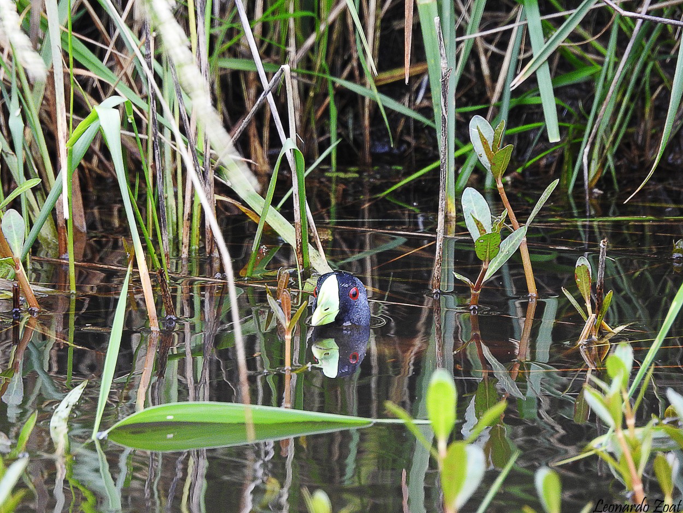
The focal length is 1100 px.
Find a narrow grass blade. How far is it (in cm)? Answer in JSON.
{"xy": [112, 351], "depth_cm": 64.2}
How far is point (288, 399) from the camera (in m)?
0.698
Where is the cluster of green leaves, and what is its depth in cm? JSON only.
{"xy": [488, 237], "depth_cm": 81.6}
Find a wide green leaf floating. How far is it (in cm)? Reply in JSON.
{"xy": [221, 425], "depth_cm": 65.2}
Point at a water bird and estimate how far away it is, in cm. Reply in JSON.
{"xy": [340, 300], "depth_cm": 81.7}
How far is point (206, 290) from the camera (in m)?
0.912
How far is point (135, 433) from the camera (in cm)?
65.1
